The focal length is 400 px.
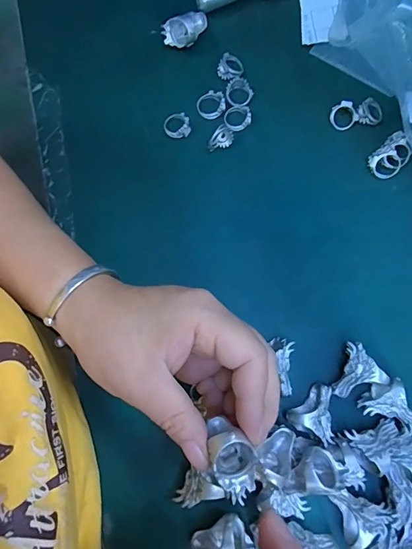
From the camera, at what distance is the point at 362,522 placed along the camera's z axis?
0.25 meters

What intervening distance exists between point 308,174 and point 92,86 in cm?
20.1

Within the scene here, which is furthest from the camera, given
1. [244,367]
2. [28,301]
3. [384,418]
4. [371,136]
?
[371,136]

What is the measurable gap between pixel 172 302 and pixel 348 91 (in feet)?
0.83

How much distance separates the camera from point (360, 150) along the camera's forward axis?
323 mm

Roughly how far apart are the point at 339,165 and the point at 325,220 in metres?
0.05

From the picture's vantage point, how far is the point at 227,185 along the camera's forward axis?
1.054 ft

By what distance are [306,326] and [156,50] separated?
26.7cm

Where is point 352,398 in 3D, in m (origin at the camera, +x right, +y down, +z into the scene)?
(0.106, 0.090, 0.286)

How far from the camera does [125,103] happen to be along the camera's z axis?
34.1 cm

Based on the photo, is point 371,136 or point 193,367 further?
point 371,136

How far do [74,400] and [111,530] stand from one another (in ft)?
0.30

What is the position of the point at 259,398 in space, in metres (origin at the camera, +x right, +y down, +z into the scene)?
(0.026, 0.060, 0.191)

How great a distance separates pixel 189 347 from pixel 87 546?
167 mm

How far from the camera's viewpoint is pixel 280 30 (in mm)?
347

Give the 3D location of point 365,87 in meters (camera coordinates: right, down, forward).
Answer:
(0.133, -0.156, 0.330)

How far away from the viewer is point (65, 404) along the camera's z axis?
9.80 inches

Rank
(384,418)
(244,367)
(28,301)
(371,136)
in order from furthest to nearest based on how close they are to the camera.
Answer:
1. (371,136)
2. (384,418)
3. (28,301)
4. (244,367)

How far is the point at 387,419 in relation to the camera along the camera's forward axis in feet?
0.91

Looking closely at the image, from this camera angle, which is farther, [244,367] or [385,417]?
[385,417]

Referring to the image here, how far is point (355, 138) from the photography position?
32.5cm

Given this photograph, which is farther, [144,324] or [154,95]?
[154,95]

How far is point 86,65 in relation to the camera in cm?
34.9
